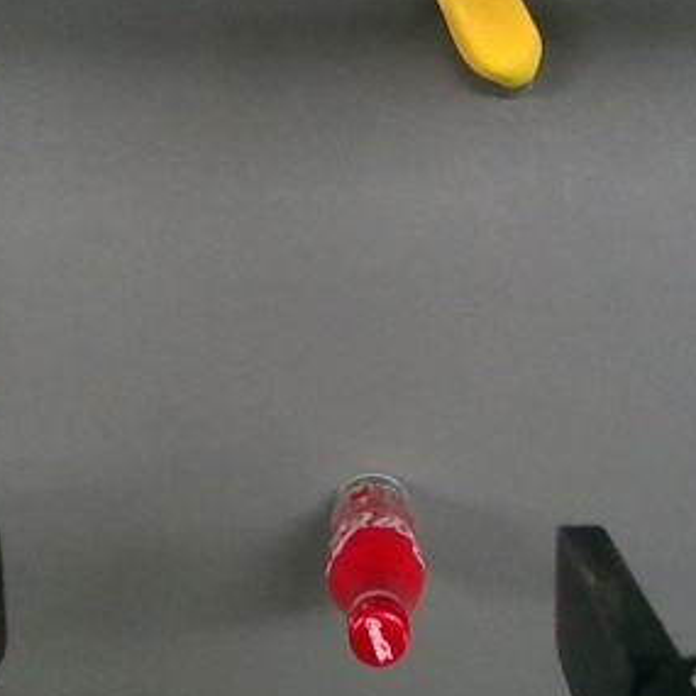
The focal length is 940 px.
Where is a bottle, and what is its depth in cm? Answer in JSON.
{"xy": [374, 555], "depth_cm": 48.0}
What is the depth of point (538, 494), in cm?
60.3
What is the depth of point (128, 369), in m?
0.609
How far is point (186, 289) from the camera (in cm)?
60.9
